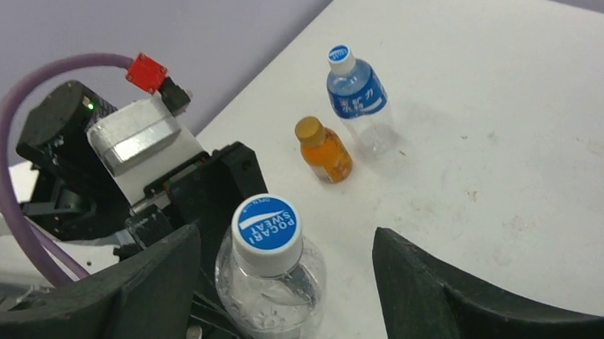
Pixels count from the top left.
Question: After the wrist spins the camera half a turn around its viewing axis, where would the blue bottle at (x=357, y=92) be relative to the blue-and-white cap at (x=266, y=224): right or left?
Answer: left

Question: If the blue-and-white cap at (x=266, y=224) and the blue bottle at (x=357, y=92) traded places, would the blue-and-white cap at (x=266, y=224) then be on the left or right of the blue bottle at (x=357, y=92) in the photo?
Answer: right

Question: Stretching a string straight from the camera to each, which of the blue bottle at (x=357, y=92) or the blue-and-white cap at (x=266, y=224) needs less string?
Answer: the blue-and-white cap

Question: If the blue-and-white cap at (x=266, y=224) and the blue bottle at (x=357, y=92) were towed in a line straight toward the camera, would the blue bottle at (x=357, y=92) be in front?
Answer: no

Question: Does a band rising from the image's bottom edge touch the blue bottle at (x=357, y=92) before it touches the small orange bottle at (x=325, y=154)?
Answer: no

